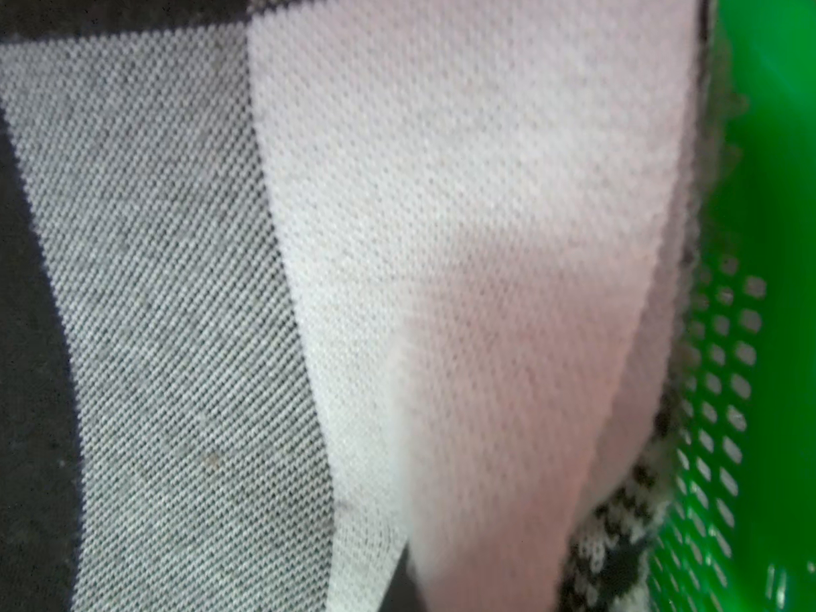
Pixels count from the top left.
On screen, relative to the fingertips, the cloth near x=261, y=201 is higher.
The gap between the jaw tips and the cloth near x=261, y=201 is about 7.4 cm.
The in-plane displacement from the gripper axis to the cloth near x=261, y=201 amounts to 3.6 cm to the left and 6.4 cm up.
